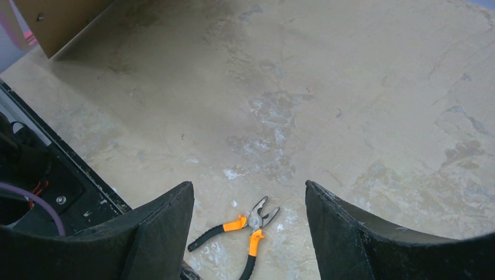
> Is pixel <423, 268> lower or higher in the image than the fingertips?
lower
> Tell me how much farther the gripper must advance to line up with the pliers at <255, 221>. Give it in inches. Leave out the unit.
3.4
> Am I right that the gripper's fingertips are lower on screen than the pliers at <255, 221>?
no
